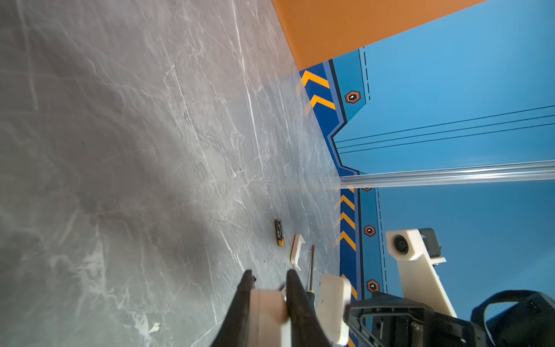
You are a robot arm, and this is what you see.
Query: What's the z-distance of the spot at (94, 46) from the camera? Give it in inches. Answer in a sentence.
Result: The spot at (94, 46) appears at a camera distance of 5.2 inches.
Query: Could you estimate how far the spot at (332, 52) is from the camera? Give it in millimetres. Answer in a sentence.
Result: The spot at (332, 52) appears at a camera distance of 499 millimetres.
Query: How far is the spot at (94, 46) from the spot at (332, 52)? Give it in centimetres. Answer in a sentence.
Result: The vector from the spot at (94, 46) to the spot at (332, 52) has a length of 50.4 centimetres.
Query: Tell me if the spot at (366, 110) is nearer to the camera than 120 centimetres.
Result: yes
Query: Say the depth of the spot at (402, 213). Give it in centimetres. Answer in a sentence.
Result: Looking through the camera, the spot at (402, 213) is about 79.8 centimetres away.
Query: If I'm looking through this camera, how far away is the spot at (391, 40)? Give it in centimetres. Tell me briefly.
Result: The depth of the spot at (391, 40) is 45.2 centimetres.
